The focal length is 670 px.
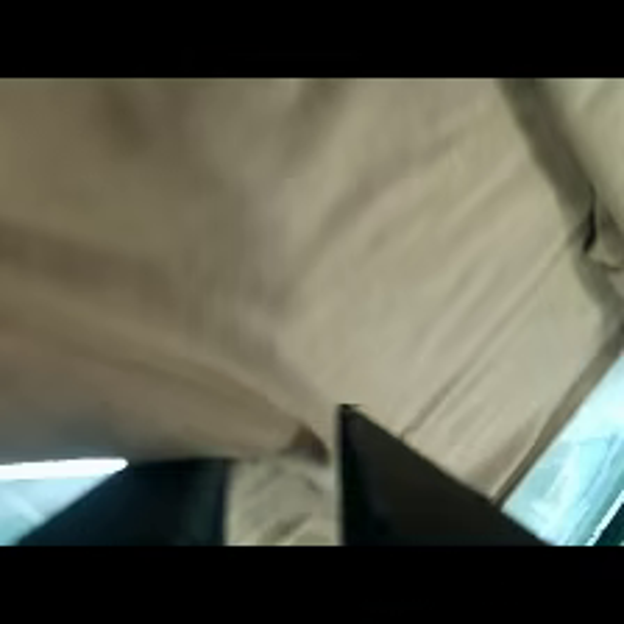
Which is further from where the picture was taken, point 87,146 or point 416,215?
point 416,215

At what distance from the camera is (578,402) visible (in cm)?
38.3

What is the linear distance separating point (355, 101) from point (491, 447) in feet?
0.733

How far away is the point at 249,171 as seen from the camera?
14.4cm

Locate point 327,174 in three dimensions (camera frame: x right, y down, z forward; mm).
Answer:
(9, -36, 160)

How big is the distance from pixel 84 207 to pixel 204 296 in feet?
0.127

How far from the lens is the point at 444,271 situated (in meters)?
0.217

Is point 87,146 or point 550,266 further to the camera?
point 550,266

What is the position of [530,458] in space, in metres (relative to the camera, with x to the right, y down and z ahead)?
(0.136, 0.077, 0.378)

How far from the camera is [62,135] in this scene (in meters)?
0.114

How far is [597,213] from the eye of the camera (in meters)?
0.268

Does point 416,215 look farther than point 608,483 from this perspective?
No

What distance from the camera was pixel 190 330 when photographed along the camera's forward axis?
157 millimetres

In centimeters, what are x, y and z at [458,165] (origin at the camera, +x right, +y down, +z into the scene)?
(4.8, -4.5, 19.3)

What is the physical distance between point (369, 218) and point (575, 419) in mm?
276

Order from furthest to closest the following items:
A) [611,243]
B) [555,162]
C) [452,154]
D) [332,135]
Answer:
[611,243], [555,162], [452,154], [332,135]

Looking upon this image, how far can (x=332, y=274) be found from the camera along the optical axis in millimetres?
181

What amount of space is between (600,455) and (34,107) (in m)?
0.476

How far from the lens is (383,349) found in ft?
0.711

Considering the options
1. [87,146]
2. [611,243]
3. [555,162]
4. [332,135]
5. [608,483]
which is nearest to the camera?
[87,146]

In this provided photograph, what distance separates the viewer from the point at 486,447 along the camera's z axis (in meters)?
0.323
